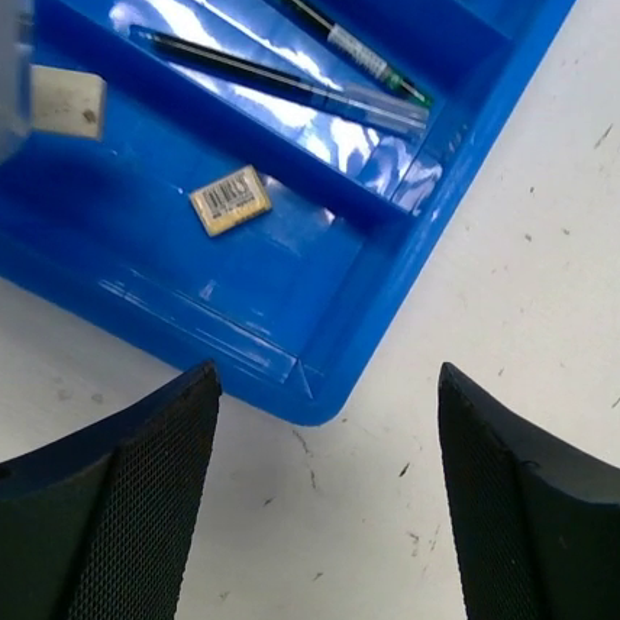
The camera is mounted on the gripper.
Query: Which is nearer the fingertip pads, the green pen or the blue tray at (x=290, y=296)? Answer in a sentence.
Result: Pretty sure it's the blue tray.
